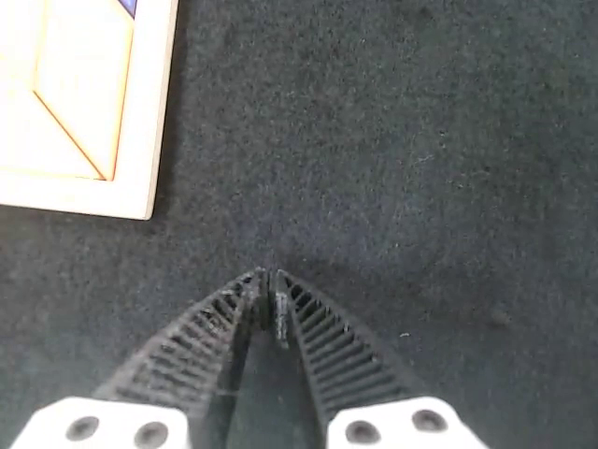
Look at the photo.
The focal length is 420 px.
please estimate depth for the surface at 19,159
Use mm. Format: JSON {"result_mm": 129}
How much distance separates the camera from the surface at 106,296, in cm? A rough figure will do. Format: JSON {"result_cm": 13}
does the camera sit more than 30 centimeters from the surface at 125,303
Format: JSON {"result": false}
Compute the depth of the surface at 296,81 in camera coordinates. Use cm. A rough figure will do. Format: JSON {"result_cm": 14}
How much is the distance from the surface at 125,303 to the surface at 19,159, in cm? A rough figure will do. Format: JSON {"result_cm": 5}
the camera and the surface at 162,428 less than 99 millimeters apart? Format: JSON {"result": true}
